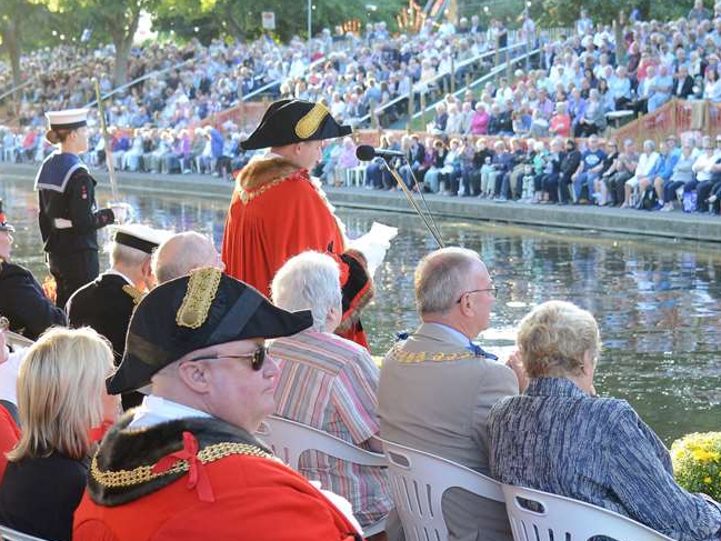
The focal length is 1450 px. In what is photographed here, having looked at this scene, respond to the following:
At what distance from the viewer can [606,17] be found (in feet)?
124

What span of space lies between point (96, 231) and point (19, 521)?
5.73 metres

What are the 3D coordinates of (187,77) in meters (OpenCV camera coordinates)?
(-4.83, -5.41, 40.84)

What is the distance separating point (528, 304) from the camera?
1452 centimetres

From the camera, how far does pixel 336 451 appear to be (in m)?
4.43

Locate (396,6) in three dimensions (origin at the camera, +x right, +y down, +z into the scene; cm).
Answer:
(146, -1068, 5842)

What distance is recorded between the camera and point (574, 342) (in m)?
3.66

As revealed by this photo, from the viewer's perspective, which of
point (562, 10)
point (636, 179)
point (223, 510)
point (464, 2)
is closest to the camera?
point (223, 510)

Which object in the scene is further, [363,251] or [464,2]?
[464,2]

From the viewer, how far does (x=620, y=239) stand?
20487 millimetres

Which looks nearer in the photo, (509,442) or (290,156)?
(509,442)

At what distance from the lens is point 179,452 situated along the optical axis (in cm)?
272

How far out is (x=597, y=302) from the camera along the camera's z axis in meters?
14.6

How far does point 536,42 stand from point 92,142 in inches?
442

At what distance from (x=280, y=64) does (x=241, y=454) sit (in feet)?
117

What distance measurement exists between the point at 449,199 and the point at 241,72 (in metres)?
14.6

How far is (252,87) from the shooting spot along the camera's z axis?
124 feet

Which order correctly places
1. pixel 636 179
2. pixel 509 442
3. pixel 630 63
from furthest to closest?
pixel 630 63
pixel 636 179
pixel 509 442

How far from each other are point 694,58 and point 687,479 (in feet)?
70.8

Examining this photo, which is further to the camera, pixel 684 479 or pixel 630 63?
pixel 630 63

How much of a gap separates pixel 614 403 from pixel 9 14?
146ft

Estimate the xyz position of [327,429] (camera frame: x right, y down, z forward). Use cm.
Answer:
(-10, 49, 446)

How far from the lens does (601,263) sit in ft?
58.2
